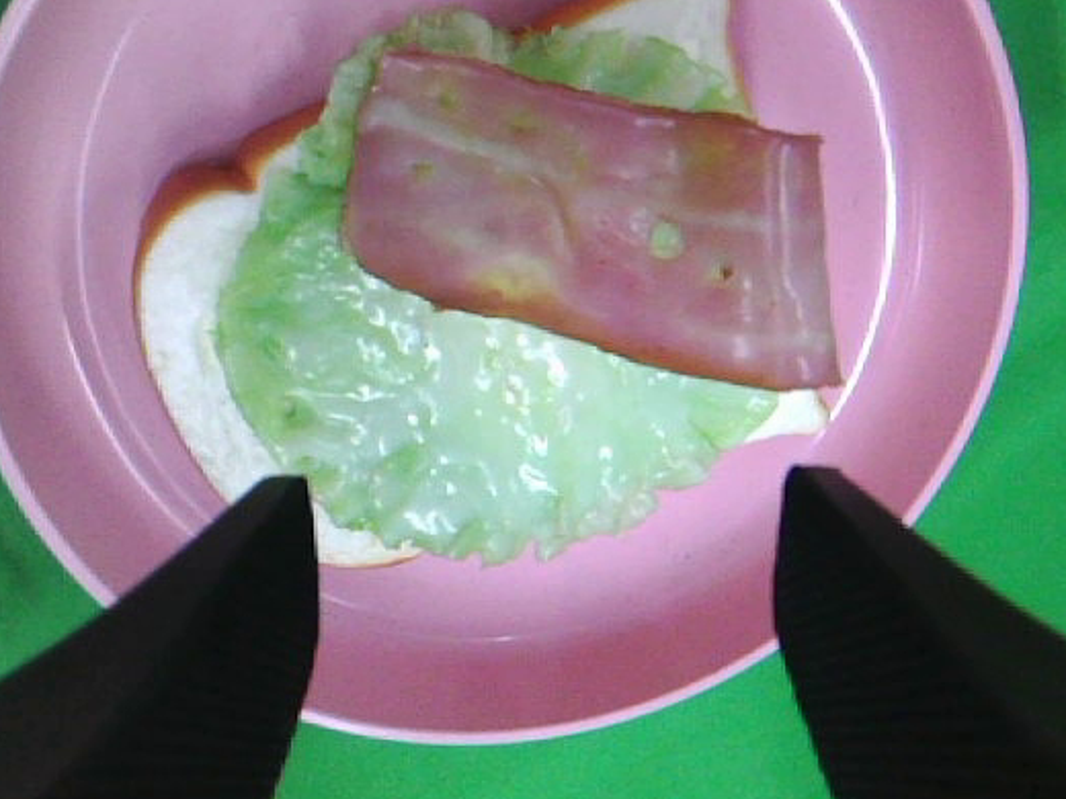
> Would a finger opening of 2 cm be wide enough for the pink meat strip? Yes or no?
No
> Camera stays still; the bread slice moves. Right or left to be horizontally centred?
Right
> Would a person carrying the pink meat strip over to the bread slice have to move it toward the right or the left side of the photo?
Left
